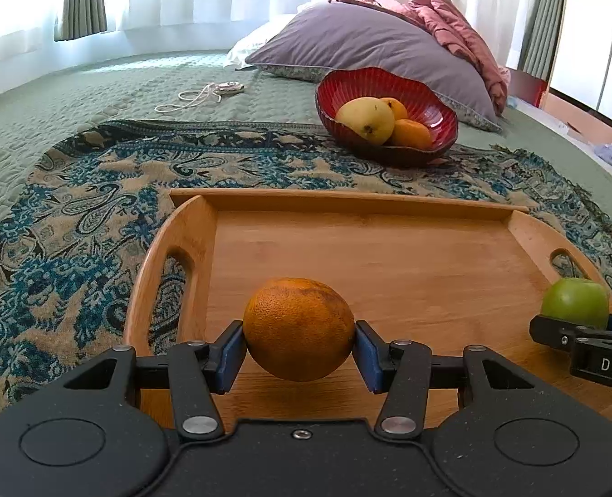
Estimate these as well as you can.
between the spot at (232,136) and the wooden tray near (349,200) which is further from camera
spot at (232,136)
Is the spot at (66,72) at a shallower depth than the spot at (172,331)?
No.
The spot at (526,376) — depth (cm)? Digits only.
7.3
